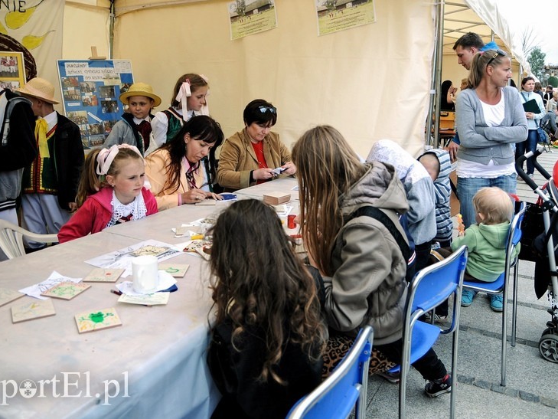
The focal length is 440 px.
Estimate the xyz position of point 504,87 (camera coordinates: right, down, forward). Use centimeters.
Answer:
(150, -81, 293)

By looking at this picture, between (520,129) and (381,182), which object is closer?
(381,182)

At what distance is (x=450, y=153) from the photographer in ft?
10.8

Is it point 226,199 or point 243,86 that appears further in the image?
point 243,86

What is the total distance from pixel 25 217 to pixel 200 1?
2.78m

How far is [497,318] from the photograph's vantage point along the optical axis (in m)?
2.91

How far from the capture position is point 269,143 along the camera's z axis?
3666 millimetres

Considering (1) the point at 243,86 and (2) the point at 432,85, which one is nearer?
(2) the point at 432,85

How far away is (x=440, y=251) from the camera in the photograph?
2.61 meters

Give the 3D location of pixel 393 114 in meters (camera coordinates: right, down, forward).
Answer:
(0.96, -0.79, 3.69)

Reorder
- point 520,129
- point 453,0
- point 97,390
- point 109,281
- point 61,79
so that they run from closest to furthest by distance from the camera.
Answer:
point 97,390
point 109,281
point 520,129
point 61,79
point 453,0

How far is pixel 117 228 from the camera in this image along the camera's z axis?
2209mm

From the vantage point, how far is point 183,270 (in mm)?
1671

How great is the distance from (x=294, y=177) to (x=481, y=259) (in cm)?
180

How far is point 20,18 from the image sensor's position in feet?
14.0

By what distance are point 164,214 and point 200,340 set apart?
139cm

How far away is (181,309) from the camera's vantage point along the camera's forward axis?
1.36 meters

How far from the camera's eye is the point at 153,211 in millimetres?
2606

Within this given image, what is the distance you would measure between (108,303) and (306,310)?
644 mm

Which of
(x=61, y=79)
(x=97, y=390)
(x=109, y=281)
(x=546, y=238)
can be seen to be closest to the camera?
(x=97, y=390)

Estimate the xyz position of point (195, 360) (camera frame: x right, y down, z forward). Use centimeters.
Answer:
(-23, 42, 125)

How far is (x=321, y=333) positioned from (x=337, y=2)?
3.30 meters

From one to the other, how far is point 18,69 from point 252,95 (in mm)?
2124
